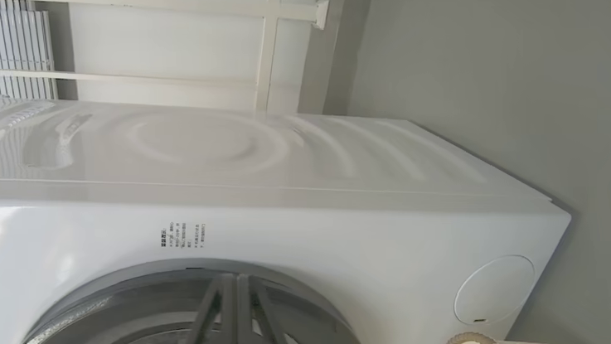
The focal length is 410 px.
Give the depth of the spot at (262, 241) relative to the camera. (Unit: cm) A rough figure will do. 44cm.
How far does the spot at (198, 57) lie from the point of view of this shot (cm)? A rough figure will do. 124cm.
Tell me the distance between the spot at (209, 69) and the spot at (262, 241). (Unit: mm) 938mm.
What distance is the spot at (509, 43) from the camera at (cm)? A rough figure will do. 72cm.
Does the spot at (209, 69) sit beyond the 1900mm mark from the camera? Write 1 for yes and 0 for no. 0
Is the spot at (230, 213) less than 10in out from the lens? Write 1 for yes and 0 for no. 0
